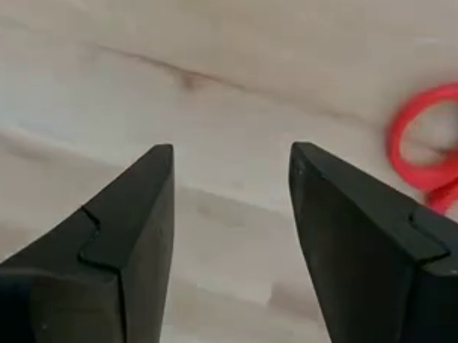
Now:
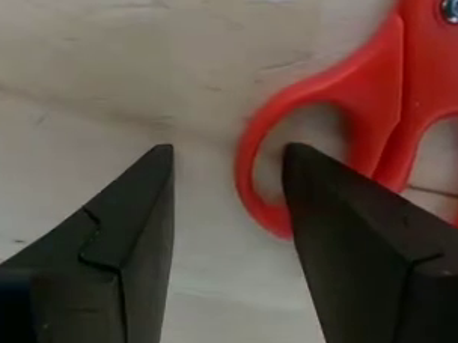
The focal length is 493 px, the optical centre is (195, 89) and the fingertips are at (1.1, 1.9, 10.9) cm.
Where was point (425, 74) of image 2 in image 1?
out of view
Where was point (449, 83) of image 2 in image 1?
out of view
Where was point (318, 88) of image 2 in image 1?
[455, 96]
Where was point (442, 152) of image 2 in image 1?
out of view
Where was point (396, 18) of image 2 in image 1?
out of view
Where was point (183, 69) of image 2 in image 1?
[359, 79]
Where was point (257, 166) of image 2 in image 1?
[402, 143]
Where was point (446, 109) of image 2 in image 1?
out of view
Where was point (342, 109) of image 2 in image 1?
out of view
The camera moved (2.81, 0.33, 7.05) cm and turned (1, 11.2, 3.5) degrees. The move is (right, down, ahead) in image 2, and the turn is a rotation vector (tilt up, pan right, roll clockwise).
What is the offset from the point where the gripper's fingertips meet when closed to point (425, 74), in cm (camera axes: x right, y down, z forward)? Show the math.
Match in image 1: out of view, so can't triangulate
Depth: about 10.2 cm
Right of the camera = (x - centre x) * depth / focal length = (425 - 195) * 10.2 / 493 = 4.8 cm
Down from the camera = (y - centre y) * depth / focal length = (74 - 89) * 10.2 / 493 = -0.3 cm
From the fingertips = (right, down, depth) - fingertips = (4.8, -0.3, 10.2) - (1.1, 1.9, 10.9) = (3.7, -2.2, -0.7) cm
Between the fingers? no
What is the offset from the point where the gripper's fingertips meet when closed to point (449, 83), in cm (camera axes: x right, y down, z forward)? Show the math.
Match in image 1: out of view, so can't triangulate
Depth: about 10.2 cm
Right of the camera = (x - centre x) * depth / focal length = (449 - 195) * 10.2 / 493 = 5.3 cm
Down from the camera = (y - centre y) * depth / focal length = (83 - 89) * 10.2 / 493 = -0.1 cm
From the fingertips = (right, down, depth) - fingertips = (5.3, -0.1, 10.2) - (1.1, 1.9, 10.9) = (4.2, -2.0, -0.7) cm
Between the fingers? no
